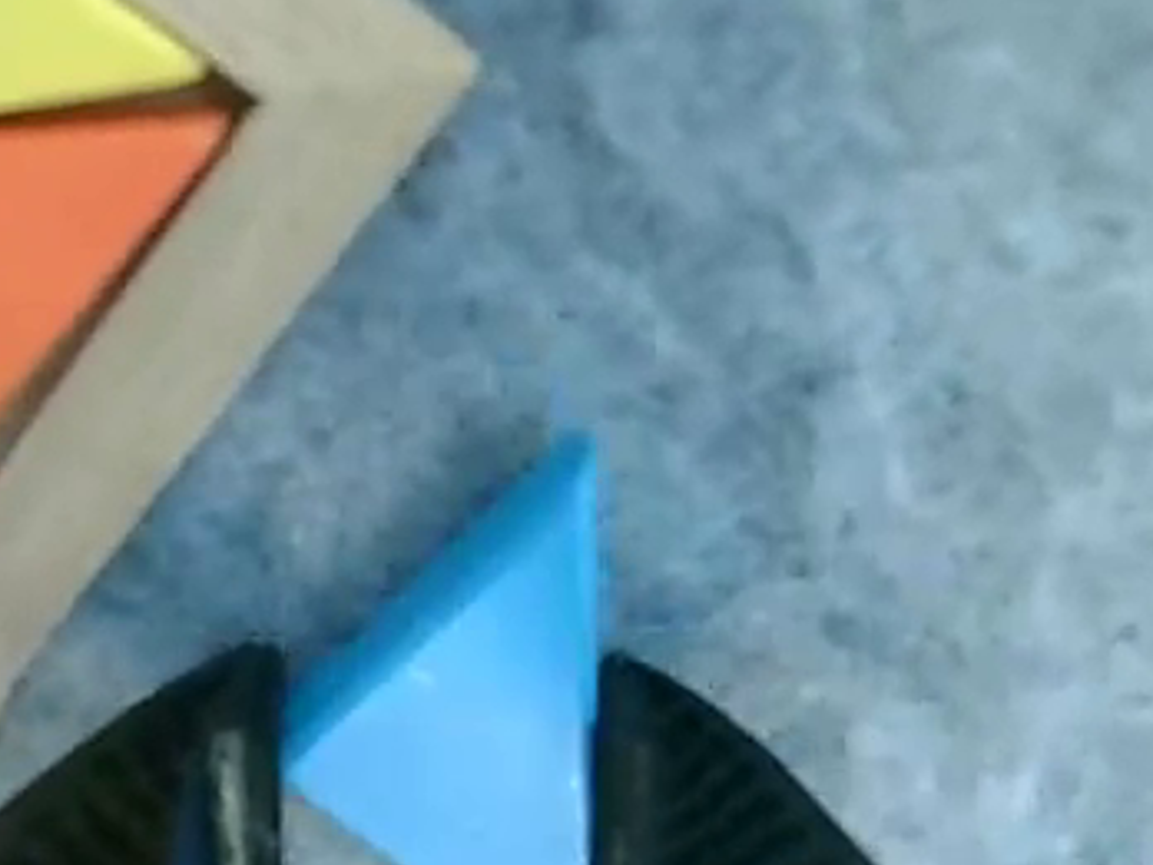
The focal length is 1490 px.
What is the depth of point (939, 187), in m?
0.103
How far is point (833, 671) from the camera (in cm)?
11.7
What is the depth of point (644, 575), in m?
0.113
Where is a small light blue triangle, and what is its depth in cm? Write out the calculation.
Position in the image: (472, 707)
Edge pixels: (286, 715), (594, 715)
Size in the image = 594 − 286 = 308 px
True size ≈ 2.3 cm
Distance from the camera = focal length × true size / size in the image = 1490 × 2.3 / 308 = 11.1 cm
